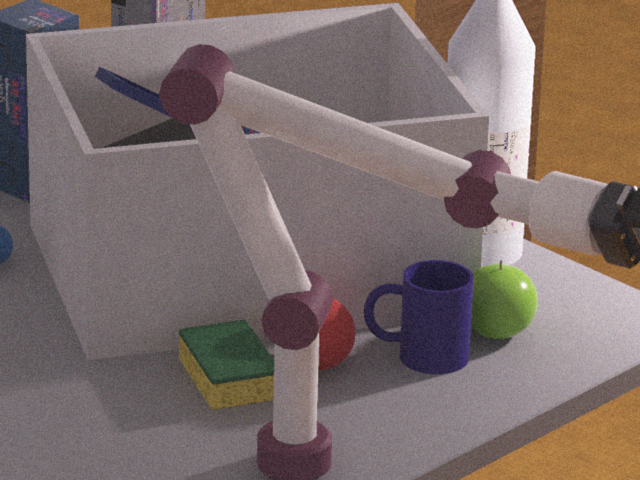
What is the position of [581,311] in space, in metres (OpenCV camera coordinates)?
(0.264, 0.072, 2.904)

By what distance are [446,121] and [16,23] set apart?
516 millimetres

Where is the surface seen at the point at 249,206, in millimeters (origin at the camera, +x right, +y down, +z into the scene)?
(-61, -29, 2493)

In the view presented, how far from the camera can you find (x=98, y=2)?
568.4 centimetres

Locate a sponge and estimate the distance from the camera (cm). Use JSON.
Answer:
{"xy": [227, 364], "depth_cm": 271.9}

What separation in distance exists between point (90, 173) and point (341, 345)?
0.29m

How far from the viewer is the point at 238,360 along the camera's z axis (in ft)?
8.95

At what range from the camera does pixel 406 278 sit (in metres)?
2.76

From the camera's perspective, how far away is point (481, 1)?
2.89 meters

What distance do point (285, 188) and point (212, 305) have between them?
0.14 metres

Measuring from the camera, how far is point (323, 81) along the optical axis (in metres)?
3.06

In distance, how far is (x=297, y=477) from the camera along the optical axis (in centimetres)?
258.7

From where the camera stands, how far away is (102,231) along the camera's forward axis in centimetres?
273.2

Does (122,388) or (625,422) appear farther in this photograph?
(625,422)

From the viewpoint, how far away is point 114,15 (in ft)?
10.67

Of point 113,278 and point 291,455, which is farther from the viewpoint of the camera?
point 113,278

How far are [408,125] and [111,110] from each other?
38.1 cm

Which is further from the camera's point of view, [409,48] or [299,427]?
[409,48]
